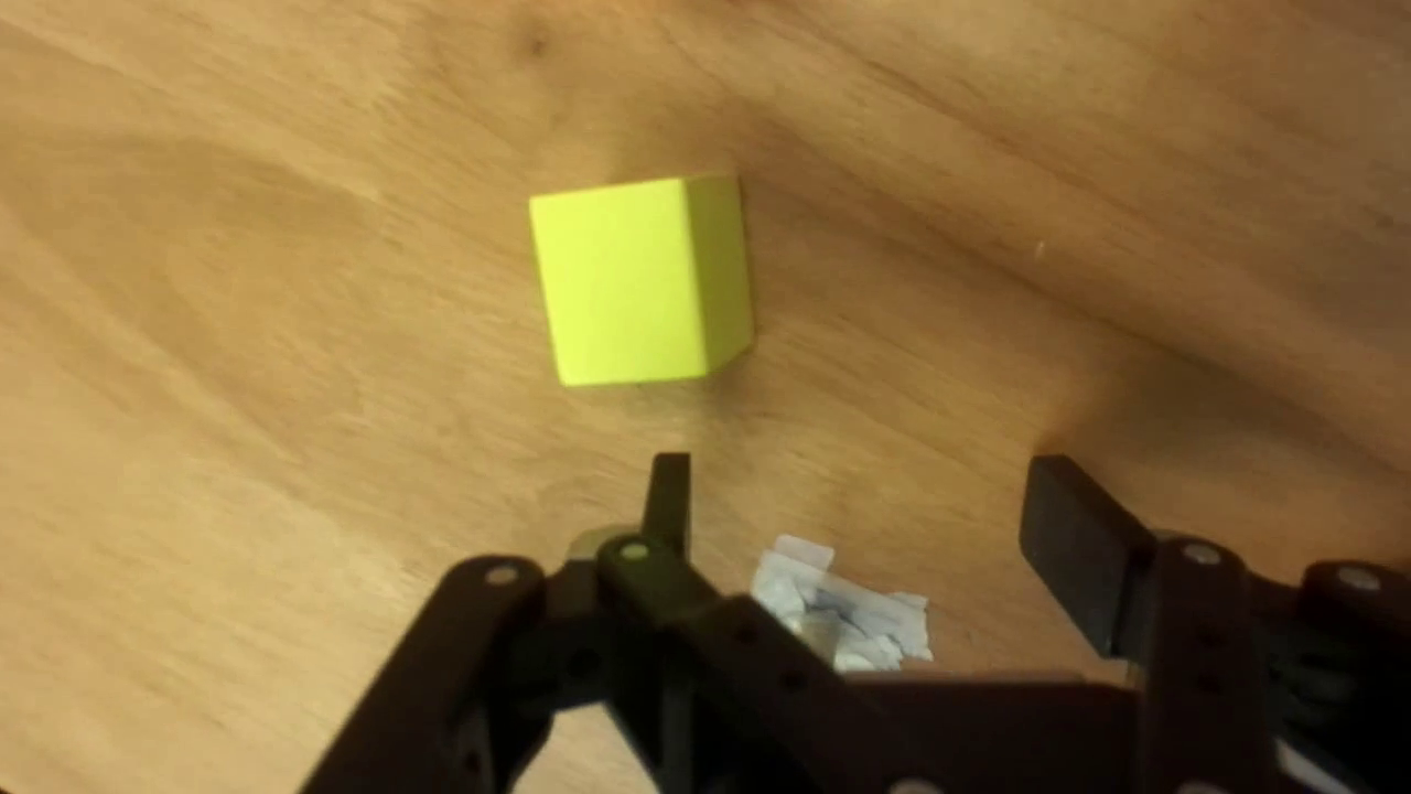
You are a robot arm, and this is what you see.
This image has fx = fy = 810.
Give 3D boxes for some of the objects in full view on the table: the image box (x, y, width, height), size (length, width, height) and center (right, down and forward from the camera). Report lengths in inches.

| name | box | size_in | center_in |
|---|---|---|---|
| yellow cube | [530, 175, 224, 211] | [1.3, 1.3, 1.1] | [-0.4, -0.9, 6.0] |

